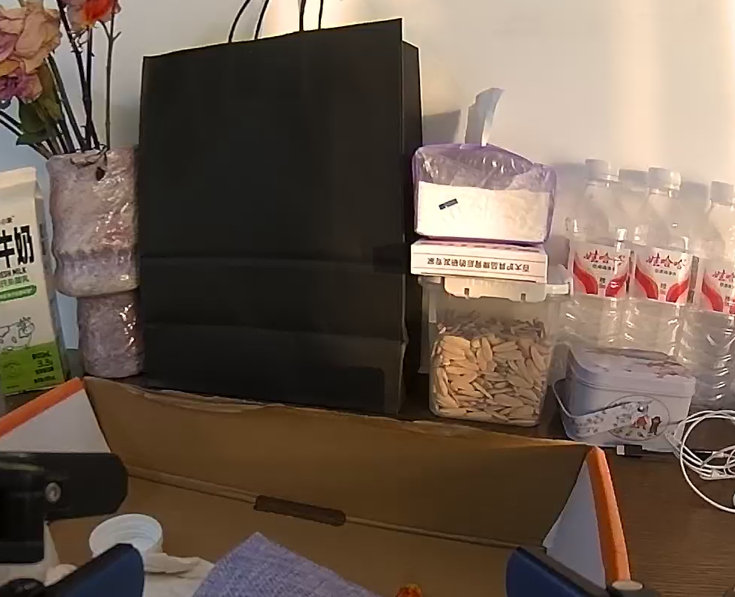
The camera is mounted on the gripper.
I want to know how far the spot at column 647, row 151 is from the camera. I need it in centimeters. Return JSON.
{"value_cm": 48.7}

Need depth of the spot at column 598, row 337 from the camera. I need it in centimeters. Return JSON.
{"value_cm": 47.9}

Out of the spot at column 13, row 437 and the spot at column 307, row 367, which one is the farther away? Return JSON.
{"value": "spot at column 307, row 367"}

What is the distance between the camera and the spot at column 253, row 205? I need it in centimeters. Return JSON.
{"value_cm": 47.3}

Checking: how far is the spot at column 280, row 242 from my camera right now? I need it in centimeters. Return JSON.
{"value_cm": 47.2}

Depth to the spot at column 498, row 237, please. I need it in centimeters. Return JSON.
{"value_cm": 40.6}

